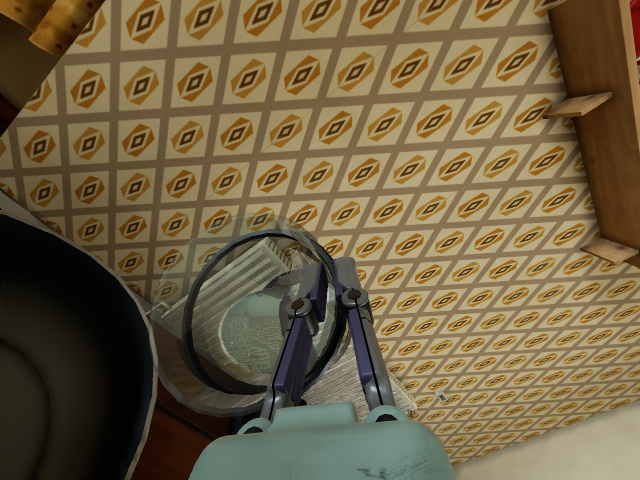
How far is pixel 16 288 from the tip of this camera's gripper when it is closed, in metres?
0.224

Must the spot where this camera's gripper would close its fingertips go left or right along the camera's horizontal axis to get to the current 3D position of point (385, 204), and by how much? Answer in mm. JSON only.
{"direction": "right", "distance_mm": 238}

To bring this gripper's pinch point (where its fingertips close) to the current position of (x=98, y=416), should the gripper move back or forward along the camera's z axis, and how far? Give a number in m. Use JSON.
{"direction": "forward", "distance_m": 0.031}

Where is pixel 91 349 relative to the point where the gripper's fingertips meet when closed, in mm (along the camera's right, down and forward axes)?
(-181, 59, 49)

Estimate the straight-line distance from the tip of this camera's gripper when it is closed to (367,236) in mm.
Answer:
800

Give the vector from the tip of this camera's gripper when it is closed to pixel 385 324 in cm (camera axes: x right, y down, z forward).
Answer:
(30.6, 37.7, 96.6)

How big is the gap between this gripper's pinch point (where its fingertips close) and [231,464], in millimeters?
86

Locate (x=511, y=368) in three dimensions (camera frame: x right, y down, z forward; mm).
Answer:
(1038, 696, 1243)

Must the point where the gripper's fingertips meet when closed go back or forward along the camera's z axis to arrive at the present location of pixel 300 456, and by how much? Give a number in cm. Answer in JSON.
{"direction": "back", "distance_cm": 8.2}

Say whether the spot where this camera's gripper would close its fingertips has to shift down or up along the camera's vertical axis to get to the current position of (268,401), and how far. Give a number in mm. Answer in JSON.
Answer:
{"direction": "down", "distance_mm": 25}

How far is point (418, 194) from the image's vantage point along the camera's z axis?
0.842 metres

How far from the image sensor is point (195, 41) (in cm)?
64.8

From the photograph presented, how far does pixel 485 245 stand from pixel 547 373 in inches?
38.61

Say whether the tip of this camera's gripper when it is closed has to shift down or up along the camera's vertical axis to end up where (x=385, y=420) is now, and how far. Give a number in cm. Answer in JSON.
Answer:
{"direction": "down", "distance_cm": 1.7}

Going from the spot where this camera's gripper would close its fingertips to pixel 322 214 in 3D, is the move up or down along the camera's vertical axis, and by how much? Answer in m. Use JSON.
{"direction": "up", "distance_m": 0.121}

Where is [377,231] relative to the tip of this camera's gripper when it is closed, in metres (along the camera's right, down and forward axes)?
(0.219, -0.059, 0.771)

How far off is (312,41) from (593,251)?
129.0cm

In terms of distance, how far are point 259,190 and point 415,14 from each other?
684mm

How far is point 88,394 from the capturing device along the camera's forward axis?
0.558ft

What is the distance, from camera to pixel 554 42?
0.669 meters
